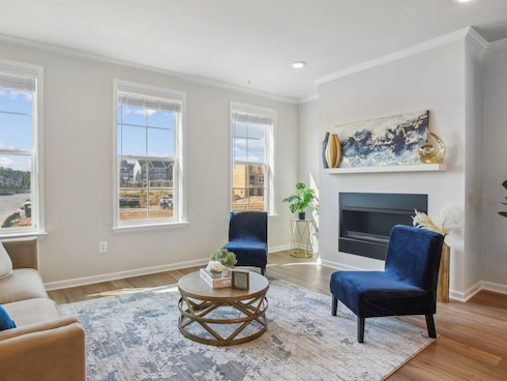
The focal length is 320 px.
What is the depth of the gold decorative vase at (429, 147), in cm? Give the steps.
Edges: (431, 131), (431, 163)
Real size ≈ 33.5 cm
Size in pixels = 163 - 131 = 32 px
Depth = focal length × real size / size in pixels = 320 × 33.5 / 32 = 335.0 cm
